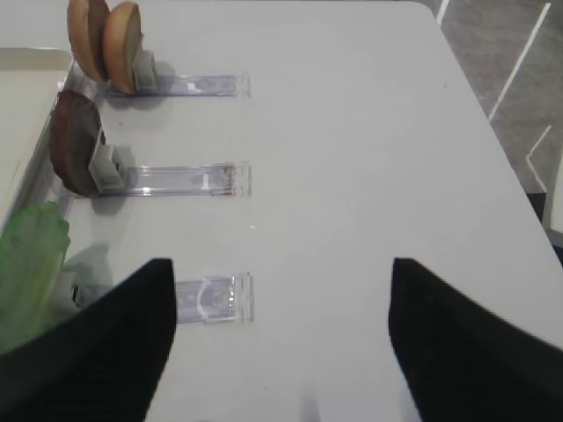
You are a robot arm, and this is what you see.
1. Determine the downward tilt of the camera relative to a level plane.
54 deg
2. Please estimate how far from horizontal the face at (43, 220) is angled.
83 deg
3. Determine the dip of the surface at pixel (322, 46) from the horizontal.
0 deg
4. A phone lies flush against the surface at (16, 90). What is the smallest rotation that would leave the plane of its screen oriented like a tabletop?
1 deg
